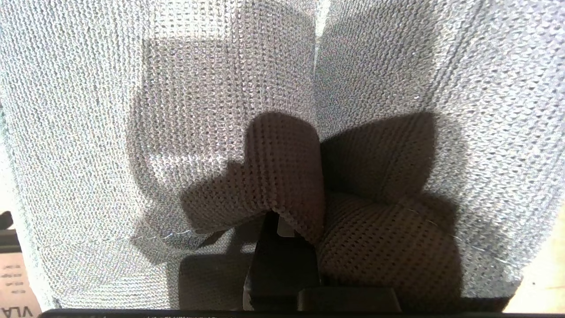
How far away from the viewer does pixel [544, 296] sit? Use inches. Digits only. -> 22
